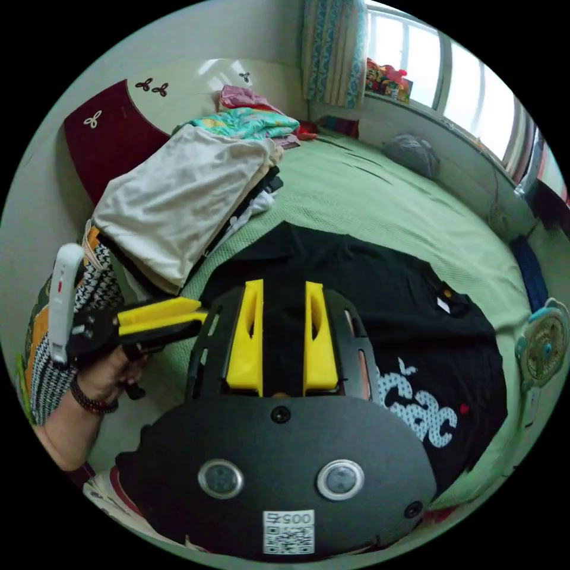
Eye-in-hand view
which is nearer, the point at (x=244, y=154) or the point at (x=371, y=170) Answer: The point at (x=244, y=154)
which is nearer, the point at (x=361, y=190) or the point at (x=376, y=332) Answer: The point at (x=376, y=332)
which is nearer, the point at (x=367, y=292) or the point at (x=366, y=219) Answer: The point at (x=367, y=292)
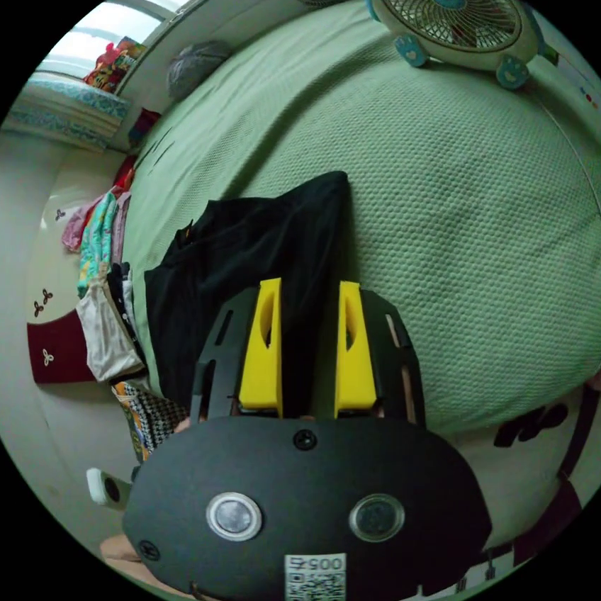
which is nearer, the point at (x=376, y=171) or the point at (x=239, y=176) Answer: The point at (x=376, y=171)
which is nearer, the point at (x=304, y=143) or the point at (x=144, y=221) Answer: The point at (x=304, y=143)
which is nearer, the point at (x=285, y=139) or the point at (x=460, y=251) Answer: The point at (x=460, y=251)
